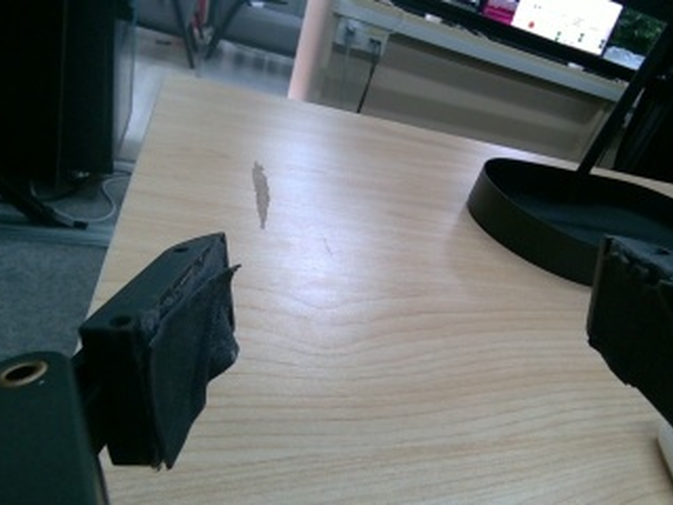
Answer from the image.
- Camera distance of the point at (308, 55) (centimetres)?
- 174.0 cm
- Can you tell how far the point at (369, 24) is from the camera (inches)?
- 58.3 in
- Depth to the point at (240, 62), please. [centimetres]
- 360.3 cm
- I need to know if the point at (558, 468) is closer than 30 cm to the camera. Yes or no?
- yes
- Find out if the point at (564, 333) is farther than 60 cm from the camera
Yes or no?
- no
